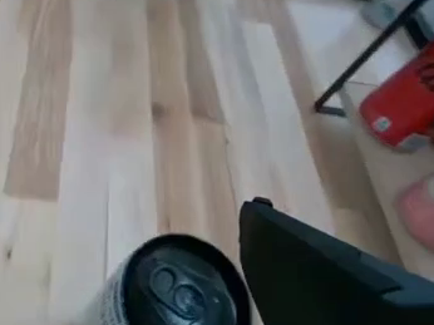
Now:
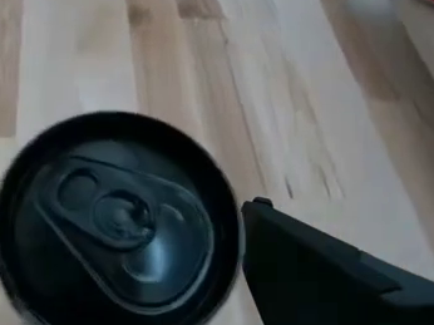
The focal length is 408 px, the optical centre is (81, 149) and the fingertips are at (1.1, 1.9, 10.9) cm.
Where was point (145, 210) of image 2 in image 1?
[201, 298]
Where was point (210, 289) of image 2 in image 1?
out of view
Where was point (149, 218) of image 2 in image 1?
[203, 304]
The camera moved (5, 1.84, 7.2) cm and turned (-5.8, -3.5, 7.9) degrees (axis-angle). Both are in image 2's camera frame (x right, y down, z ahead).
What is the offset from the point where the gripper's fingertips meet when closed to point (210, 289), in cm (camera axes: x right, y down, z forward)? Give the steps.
Match in image 1: out of view, so can't triangulate
Estimated depth ≈ 9.8 cm
Right of the camera = (x - centre x) · depth / focal length = (210 - 81) · 9.8 / 408 = 3.1 cm
Down from the camera = (y - centre y) · depth / focal length = (289 - 149) · 9.8 / 408 = 3.4 cm
Offset = (right, down, depth) - fingertips = (3.1, 3.4, 9.8) - (1.1, 1.9, 10.9) = (2.0, 1.5, -1.1) cm
Between the fingers? maybe
